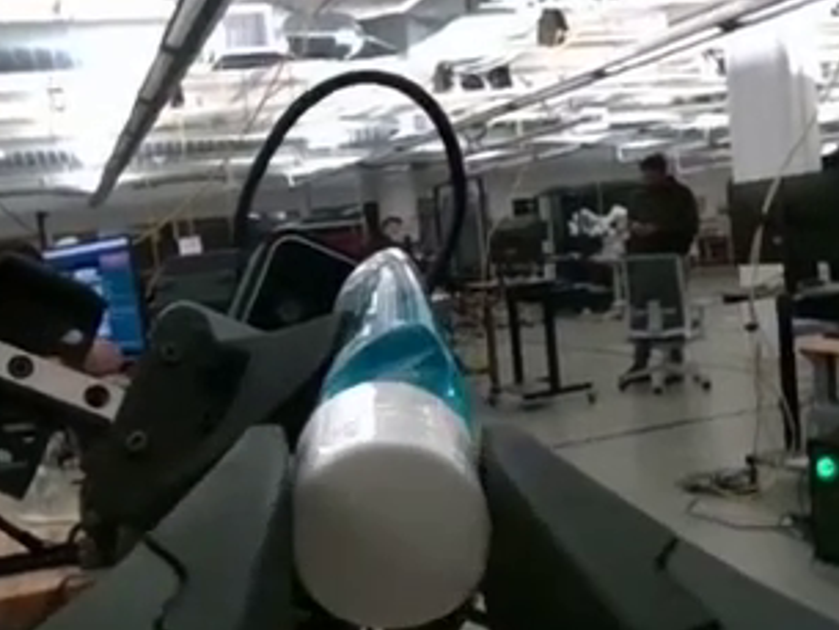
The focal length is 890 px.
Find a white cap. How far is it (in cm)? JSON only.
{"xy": [386, 488], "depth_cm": 9.1}
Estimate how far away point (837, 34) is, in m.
4.844
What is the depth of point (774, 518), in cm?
386.7
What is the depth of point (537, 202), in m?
5.730
